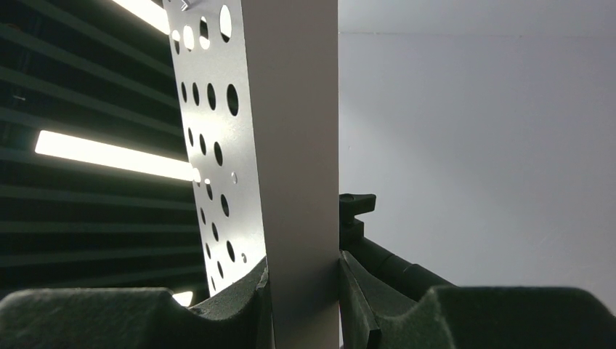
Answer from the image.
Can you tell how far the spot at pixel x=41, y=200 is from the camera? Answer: About 115.4 centimeters.
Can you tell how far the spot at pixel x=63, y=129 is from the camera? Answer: About 119.5 centimeters.
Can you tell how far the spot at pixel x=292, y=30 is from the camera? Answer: About 8.5 centimeters.
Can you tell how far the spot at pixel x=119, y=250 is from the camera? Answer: About 143.4 centimeters.
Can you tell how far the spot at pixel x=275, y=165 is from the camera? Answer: About 9.4 centimeters.
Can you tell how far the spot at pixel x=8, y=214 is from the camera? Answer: About 107.4 centimeters.
